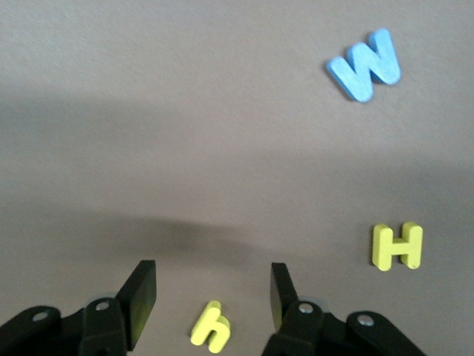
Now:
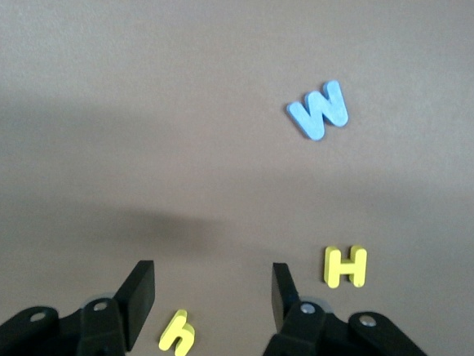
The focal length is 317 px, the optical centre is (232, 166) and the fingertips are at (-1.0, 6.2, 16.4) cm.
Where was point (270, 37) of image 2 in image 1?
out of view
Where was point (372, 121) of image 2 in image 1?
[428, 76]
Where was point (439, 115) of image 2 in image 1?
out of view
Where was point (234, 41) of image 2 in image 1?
out of view
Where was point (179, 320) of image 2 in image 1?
[212, 312]
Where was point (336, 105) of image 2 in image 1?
[386, 59]
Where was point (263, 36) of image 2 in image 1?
out of view
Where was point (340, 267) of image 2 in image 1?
[392, 247]
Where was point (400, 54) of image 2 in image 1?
out of view
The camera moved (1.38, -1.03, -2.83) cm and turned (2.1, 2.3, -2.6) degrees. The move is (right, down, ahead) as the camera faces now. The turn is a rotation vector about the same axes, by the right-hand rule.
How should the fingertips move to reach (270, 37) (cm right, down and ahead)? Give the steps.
Same point in image 1: out of view, so can't triangulate
Estimated depth: about 21.7 cm
Right of the camera = (x - centre x) * depth / focal length = (270 - 232) * 21.7 / 317 = 2.6 cm
Down from the camera = (y - centre y) * depth / focal length = (37 - 166) * 21.7 / 317 = -8.8 cm
Offset = (right, down, depth) - fingertips = (2.6, -8.8, 21.7) - (-1.0, 6.2, 16.4) = (3.6, -15.0, 5.3) cm
Between the fingers? no
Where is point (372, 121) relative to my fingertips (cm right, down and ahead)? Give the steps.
Same point in image 1: (428, 76)
Lens distortion: small
With the camera's turn undone = (428, 76) rotated by (-2.1, -2.3, 2.6) degrees = (413, 99)
Shift in x = 413 - 372 = 41 px
Pixels from centre = 413 - 232 = 181 px
Depth = (focal length * move right - pixels from centre * move ahead) / shift = (317 * 1.38 - 181 * (-2.83)) / 41 = (437.46 - (-512.23)) / 41 = 949.69 / 41 = 23.2 cm
Right of the camera = (x - centre x) * depth / focal length = (372 - 232) * 23.2 / 317 = 10.2 cm
Down from the camera = (y - centre y) * depth / focal length = (121 - 166) * 23.2 / 317 = -3.3 cm
Offset = (right, down, depth) - fingertips = (10.2, -3.3, 23.2) - (-1.0, 6.2, 16.4) = (11.2, -9.5, 6.8) cm
Between the fingers? no
